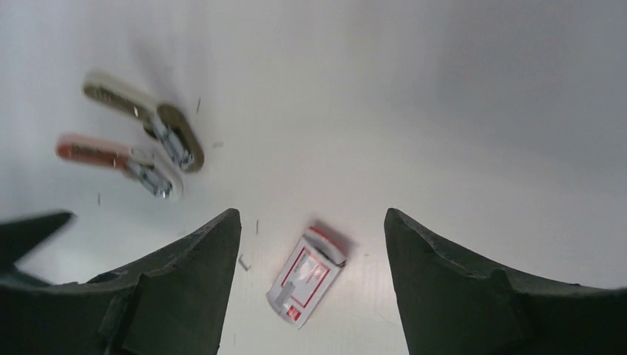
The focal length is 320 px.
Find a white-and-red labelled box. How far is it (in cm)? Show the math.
Location: (316, 260)
Opposite edges: (286, 264), (325, 291)
Size in pixels = sqrt((325 - 286)^2 + (291 - 264)^2) = 47 px
Physical size: about 3.7 cm
Distance from the camera = focal length * physical size / size in pixels = 320 * 3.7 / 47 = 25.2 cm
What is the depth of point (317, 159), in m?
0.241
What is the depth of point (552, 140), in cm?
17.5
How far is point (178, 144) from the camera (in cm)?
28.4
